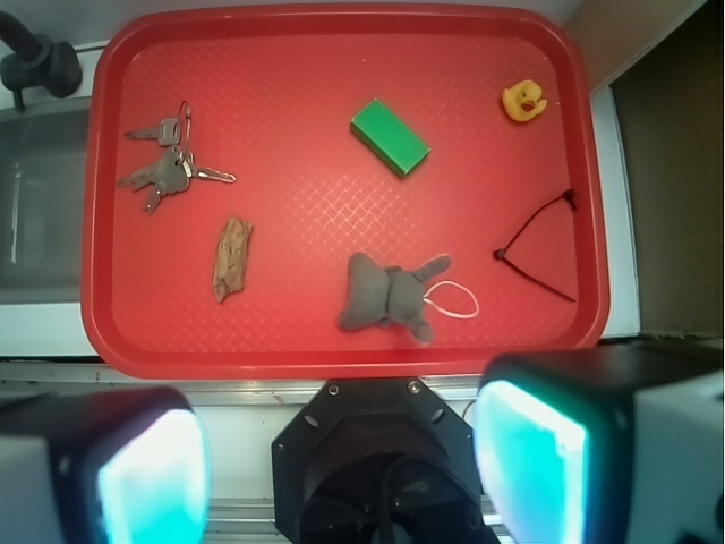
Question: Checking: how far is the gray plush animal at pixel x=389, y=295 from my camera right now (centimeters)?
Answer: 26.9 centimeters

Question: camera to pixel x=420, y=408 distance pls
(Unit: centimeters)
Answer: 27.9 centimeters

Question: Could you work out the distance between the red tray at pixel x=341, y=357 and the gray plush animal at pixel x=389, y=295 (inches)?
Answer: 2.5 inches

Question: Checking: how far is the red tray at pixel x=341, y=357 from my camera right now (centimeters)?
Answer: 29.1 centimeters

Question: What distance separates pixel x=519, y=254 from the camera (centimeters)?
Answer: 30.8 centimeters

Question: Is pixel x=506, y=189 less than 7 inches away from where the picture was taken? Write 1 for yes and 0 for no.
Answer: 0

